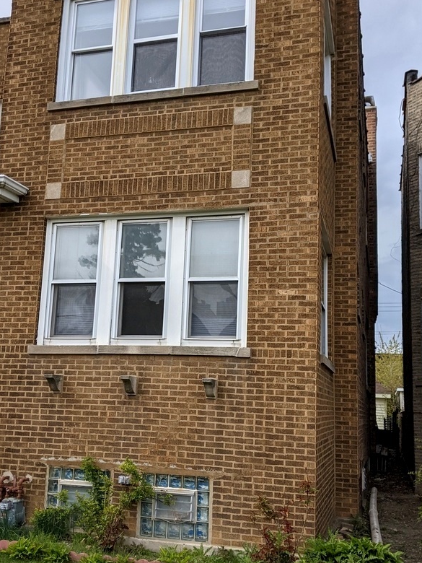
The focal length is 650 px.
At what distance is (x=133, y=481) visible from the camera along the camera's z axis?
6928mm

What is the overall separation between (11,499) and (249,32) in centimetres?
623

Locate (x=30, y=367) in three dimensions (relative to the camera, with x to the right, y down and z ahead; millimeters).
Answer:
(-2189, 1047, 7804)

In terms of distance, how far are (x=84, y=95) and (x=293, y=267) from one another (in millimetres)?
3831

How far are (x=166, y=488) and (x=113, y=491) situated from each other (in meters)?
0.60

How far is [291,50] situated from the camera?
7.73 metres

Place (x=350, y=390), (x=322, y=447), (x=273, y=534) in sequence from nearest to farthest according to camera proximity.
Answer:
1. (x=273, y=534)
2. (x=322, y=447)
3. (x=350, y=390)

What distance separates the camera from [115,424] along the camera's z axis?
7337 mm

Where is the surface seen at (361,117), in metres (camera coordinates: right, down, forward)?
(3.04, -3.33, 13.26)

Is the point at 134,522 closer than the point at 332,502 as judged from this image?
Yes

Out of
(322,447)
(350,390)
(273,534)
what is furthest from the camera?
(350,390)

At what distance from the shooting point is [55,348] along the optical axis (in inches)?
304

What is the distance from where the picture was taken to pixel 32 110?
8583 millimetres

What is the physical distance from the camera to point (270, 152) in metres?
7.52

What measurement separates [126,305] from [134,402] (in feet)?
3.91

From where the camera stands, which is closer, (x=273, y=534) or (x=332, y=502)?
(x=273, y=534)

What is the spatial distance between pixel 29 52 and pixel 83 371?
444 centimetres

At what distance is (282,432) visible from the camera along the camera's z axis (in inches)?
268

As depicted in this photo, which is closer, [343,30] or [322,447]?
[322,447]

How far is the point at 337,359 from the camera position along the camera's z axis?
9038 mm

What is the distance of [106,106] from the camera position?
823cm

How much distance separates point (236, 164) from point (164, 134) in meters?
1.01

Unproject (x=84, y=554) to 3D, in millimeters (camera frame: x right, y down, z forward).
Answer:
(-1251, 2690, 6317)
